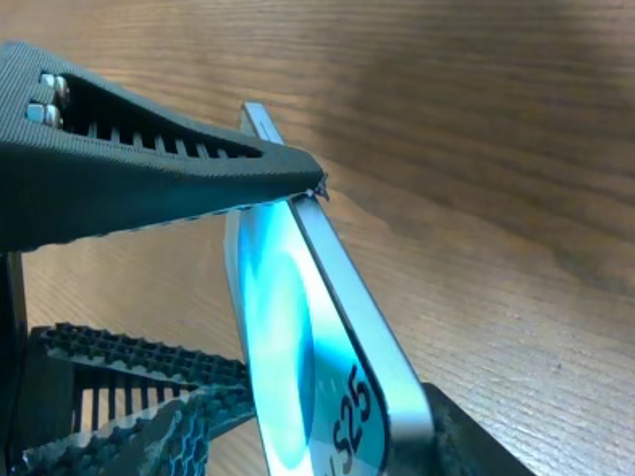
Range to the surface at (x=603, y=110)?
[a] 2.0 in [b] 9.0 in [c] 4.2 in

[b]

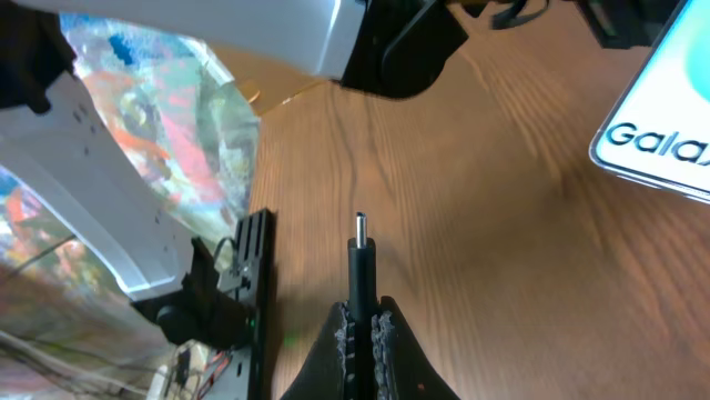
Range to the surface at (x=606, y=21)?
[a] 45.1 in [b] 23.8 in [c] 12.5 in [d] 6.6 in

[d]

